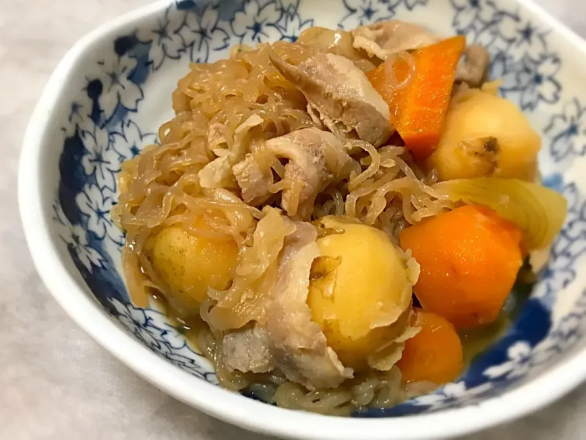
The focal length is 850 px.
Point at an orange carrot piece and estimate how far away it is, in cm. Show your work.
Location: (464, 263)
Opposite edges: (459, 208), (471, 326)
Apparent size = √((471 - 459)² + (326 - 208)²) = 119 px
True size ≈ 3.5 cm
Distance = focal length × true size / apparent size = 850 × 3.5 / 119 = 25.0 cm
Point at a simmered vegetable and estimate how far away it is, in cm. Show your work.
Location: (359, 289)
Opposite edges: (350, 219), (367, 368)
Apparent size = √((367 - 350)² + (368 - 219)²) = 150 px
True size ≈ 4.1 cm
Distance = focal length × true size / apparent size = 850 × 4.1 / 150 = 23.2 cm
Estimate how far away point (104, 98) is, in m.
0.289
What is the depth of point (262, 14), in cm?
31.4
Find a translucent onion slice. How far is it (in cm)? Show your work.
Location: (514, 204)
Opposite edges: (438, 183), (562, 223)
Apparent size = √((562 - 438)² + (223 - 183)²) = 130 px
True size ≈ 4.0 cm
Distance = focal length × true size / apparent size = 850 × 4.0 / 130 = 26.2 cm
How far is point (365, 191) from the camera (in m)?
0.257
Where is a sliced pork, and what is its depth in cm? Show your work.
Location: (297, 319)
Opposite edges: (297, 223), (310, 388)
Apparent size = √((310 - 297)² + (388 - 223)²) = 166 px
True size ≈ 4.5 cm
Distance = focal length × true size / apparent size = 850 × 4.5 / 166 = 23.0 cm
